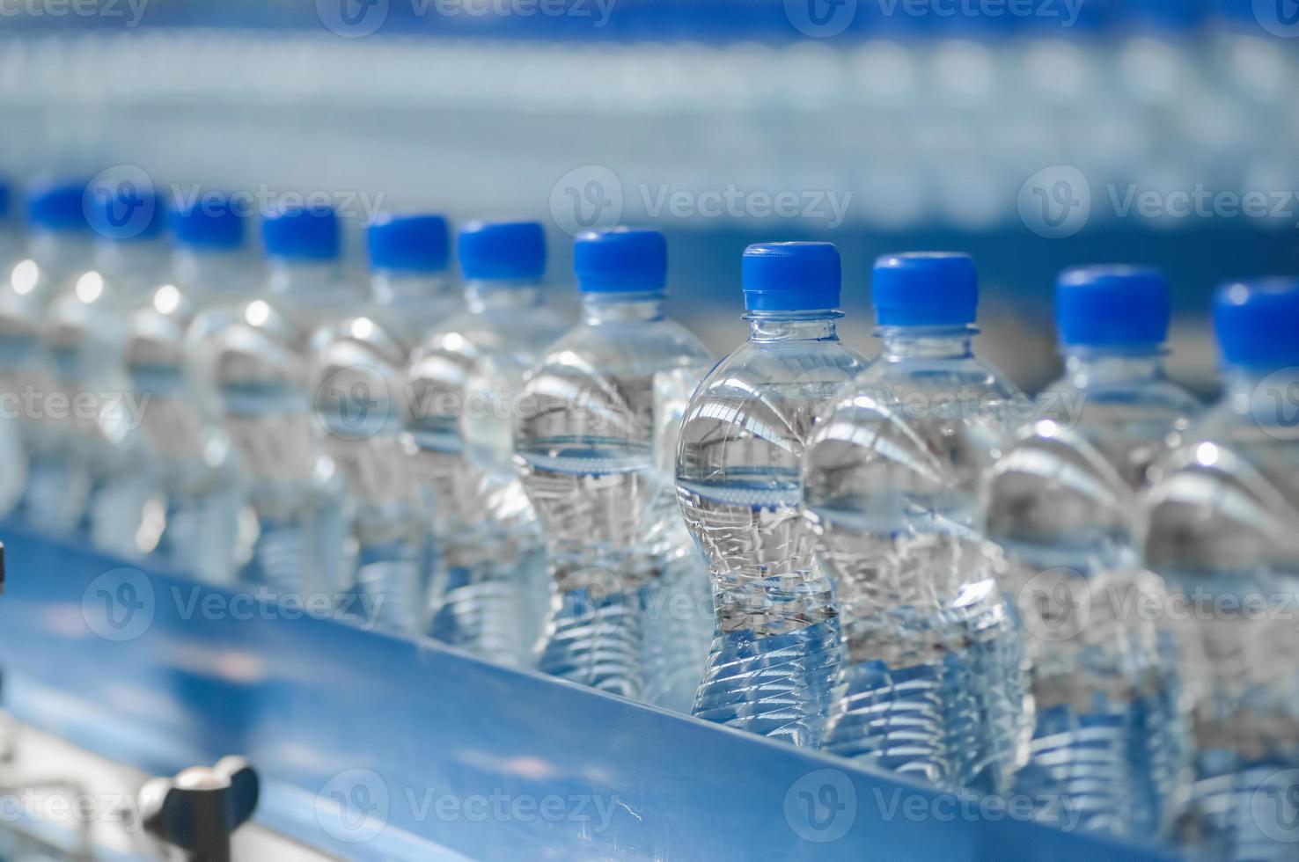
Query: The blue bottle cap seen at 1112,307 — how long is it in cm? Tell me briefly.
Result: Estimated 3.0 centimeters.
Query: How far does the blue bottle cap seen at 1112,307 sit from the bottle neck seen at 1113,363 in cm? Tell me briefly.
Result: Close to 2.9 centimeters.
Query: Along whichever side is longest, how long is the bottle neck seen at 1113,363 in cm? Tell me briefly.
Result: Probably 2.7 centimeters.
